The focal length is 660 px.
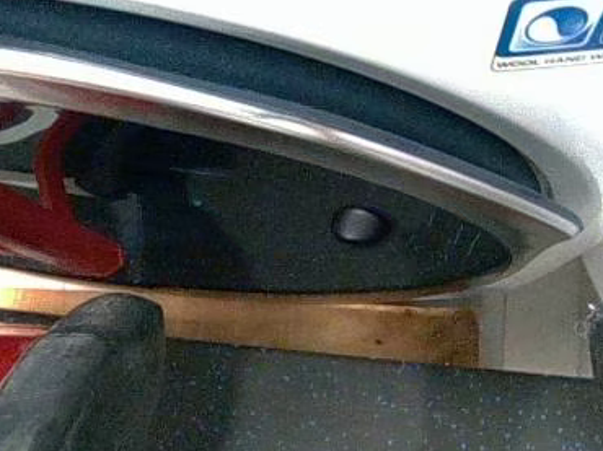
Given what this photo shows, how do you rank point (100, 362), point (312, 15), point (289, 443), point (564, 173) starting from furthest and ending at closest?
point (289, 443) → point (564, 173) → point (312, 15) → point (100, 362)

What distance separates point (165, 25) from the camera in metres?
0.173

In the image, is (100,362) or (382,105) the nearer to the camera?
(100,362)

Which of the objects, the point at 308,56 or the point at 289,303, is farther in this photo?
the point at 289,303

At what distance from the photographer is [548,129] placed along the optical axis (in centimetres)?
21.9

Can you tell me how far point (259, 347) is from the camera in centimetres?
65.3

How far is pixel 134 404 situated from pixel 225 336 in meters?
0.619

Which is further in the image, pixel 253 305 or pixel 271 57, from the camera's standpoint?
pixel 253 305

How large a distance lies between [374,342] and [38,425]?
24.96 inches

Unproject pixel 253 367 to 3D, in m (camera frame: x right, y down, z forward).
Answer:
(-0.047, 0.139, 0.637)

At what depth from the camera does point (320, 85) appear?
0.597 feet

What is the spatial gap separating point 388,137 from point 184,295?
0.552 m

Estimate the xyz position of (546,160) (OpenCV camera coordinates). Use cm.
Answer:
(8.9, -2.4, 24.5)

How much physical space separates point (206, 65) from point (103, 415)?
4.76 inches

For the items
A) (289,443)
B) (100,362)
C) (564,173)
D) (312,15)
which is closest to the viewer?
(100,362)

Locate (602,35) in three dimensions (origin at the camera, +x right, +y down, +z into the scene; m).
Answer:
(0.075, -0.048, 0.169)

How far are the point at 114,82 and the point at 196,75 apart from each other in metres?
0.021

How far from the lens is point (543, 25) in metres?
0.165

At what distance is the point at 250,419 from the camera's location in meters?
0.628

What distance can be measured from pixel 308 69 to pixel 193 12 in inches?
1.39

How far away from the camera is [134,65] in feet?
0.561

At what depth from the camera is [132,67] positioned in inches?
6.72

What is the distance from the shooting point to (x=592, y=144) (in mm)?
232
